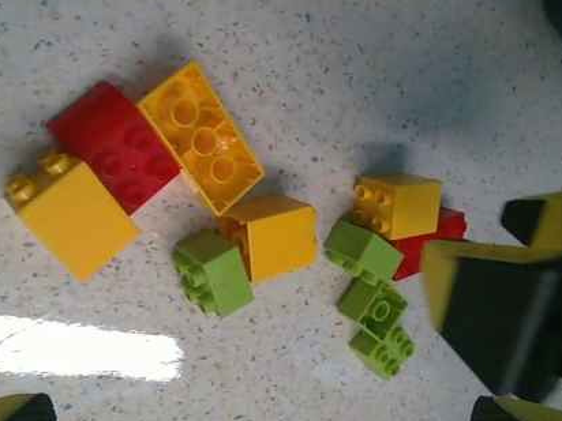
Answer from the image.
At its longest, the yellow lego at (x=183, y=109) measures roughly 2.4 inches.
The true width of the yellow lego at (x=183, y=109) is 1.2 inches.
